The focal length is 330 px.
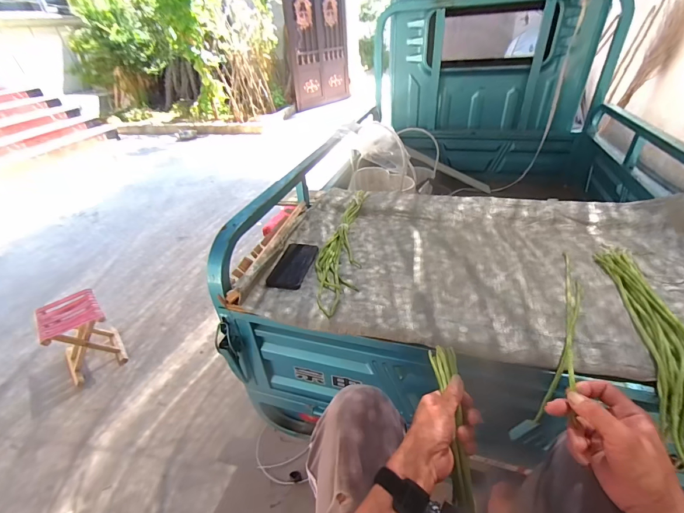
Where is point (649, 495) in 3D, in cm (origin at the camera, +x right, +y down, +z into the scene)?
(31.4, 24.4, 33.8)

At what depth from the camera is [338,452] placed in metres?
0.441

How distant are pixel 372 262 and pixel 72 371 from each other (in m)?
1.635

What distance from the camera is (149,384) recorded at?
1.548 meters

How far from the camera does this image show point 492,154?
1834 millimetres

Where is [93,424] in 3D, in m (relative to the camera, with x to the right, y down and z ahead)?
(-1.040, 0.704, 1.385)

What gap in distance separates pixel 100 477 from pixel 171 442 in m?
0.240

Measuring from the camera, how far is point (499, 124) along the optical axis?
175.8cm

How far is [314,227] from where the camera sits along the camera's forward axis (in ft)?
3.116

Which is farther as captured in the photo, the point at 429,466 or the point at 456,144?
the point at 456,144

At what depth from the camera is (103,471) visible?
48.13 inches

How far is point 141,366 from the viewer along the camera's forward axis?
5.332ft

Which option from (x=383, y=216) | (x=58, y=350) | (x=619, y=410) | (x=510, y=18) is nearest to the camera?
(x=619, y=410)

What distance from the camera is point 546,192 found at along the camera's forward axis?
1777mm

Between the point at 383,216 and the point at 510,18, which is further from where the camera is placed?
the point at 510,18

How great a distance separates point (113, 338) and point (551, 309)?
6.599 feet

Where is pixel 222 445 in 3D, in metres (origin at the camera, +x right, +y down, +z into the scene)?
(-0.472, 0.746, 1.305)

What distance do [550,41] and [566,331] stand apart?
1559 mm

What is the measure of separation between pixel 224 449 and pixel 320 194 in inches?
41.33

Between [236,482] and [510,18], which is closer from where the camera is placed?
[236,482]

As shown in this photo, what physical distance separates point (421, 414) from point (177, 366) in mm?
1514

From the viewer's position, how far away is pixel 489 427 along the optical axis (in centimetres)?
78.9

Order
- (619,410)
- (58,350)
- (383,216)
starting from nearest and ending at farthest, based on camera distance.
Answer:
(619,410) < (383,216) < (58,350)
